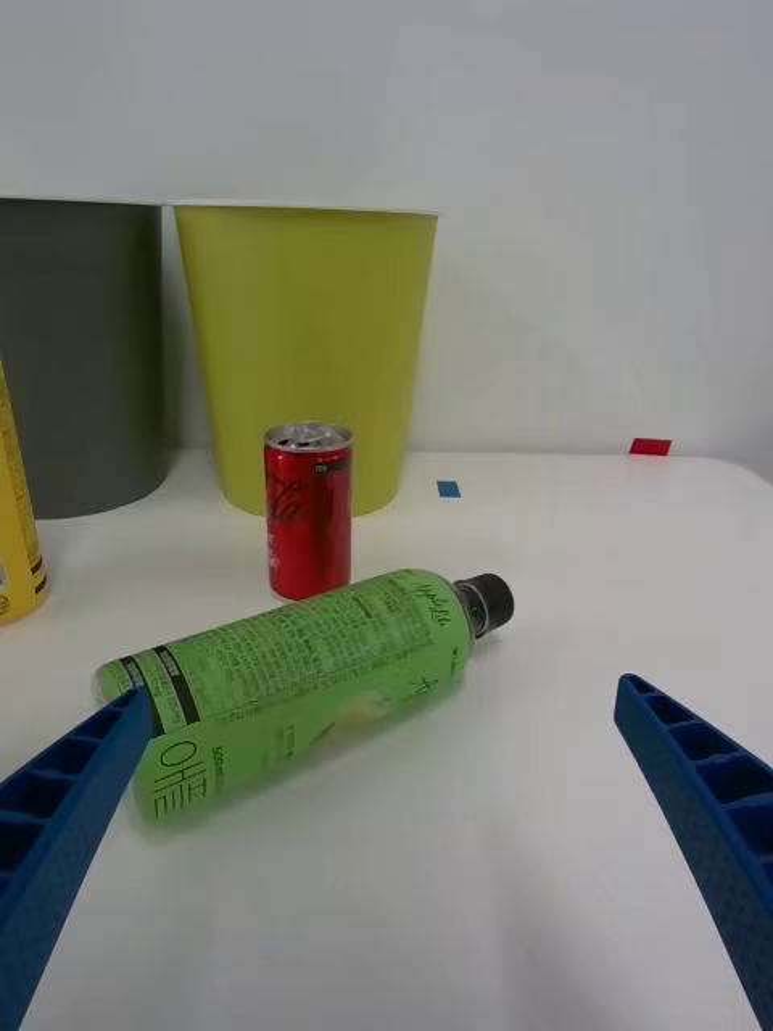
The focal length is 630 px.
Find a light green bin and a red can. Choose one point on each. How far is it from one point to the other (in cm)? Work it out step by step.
Light green bin: at (306, 347), depth ≈ 43.5 cm
Red can: at (308, 509), depth ≈ 36.5 cm
Difference across the image ≈ 11.3 cm
Depth difference = 43.5 − 36.5 = 7.0 cm
Distance = √(difference across the image² + depth difference²) = √(11.3² + 7.0²) = 13.3 cm
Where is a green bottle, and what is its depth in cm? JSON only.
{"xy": [306, 685], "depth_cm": 25.4}
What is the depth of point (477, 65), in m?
0.522
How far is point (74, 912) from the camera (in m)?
0.216
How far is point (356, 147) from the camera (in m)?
0.545
